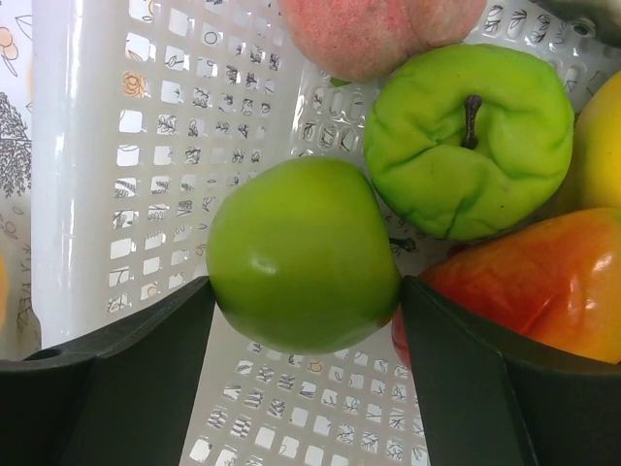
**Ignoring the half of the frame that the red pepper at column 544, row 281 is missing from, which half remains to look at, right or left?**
Right.

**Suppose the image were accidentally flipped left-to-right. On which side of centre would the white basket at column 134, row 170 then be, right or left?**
Right.

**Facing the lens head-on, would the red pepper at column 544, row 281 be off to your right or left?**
Left.

